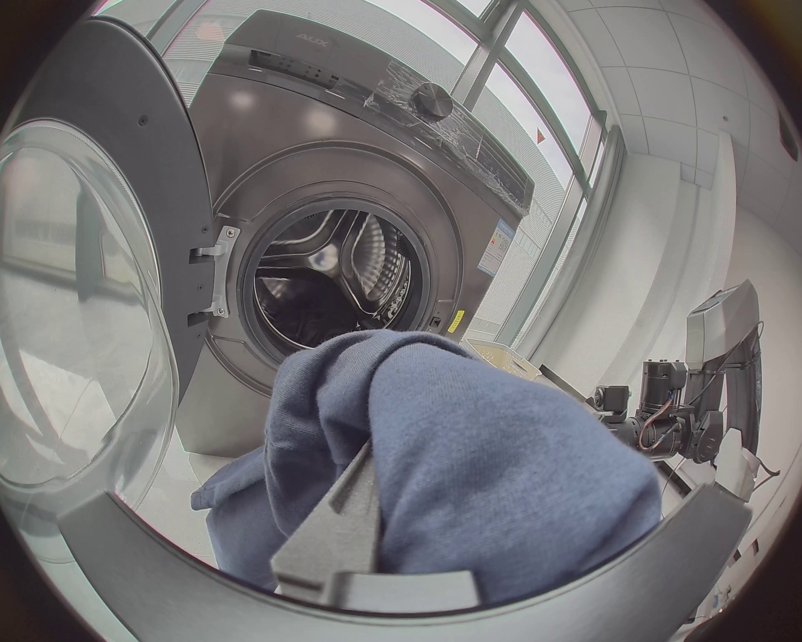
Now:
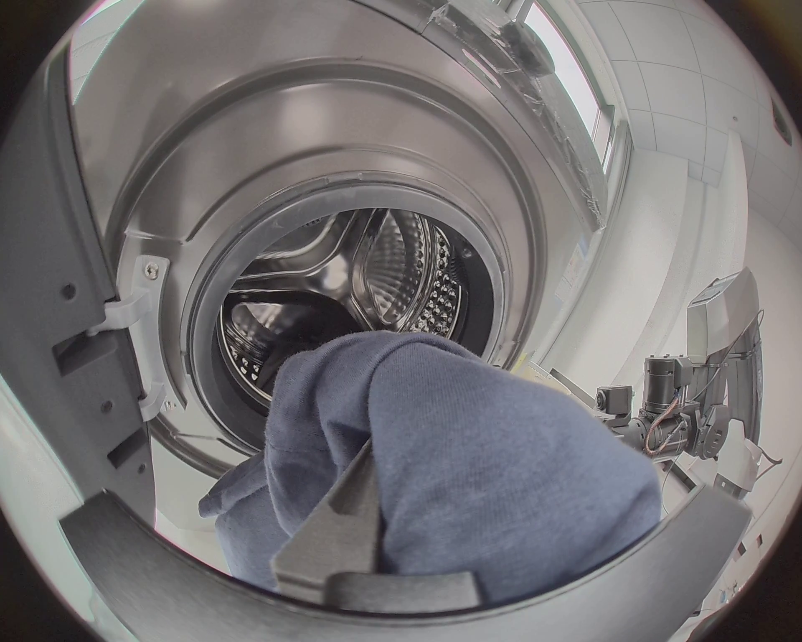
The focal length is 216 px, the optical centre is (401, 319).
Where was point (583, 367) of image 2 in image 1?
[573, 363]
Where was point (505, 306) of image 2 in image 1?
[434, 269]
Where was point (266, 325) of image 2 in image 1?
[277, 295]
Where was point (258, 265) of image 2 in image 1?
[273, 249]
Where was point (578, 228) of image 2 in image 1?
[496, 215]
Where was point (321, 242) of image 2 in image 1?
[320, 233]
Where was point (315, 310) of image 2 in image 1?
[314, 286]
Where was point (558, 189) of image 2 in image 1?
[466, 189]
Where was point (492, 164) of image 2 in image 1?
[409, 180]
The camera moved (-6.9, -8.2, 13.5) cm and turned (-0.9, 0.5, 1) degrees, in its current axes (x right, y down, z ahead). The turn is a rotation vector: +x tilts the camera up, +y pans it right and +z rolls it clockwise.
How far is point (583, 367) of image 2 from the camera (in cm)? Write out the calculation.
Same point in image 1: (573, 363)
Lens distortion: too large to triangulate
Depth ≈ 178.1 cm
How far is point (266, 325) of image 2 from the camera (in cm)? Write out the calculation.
Same point in image 1: (277, 295)
Lens distortion: too large to triangulate
Depth ≈ 41.8 cm
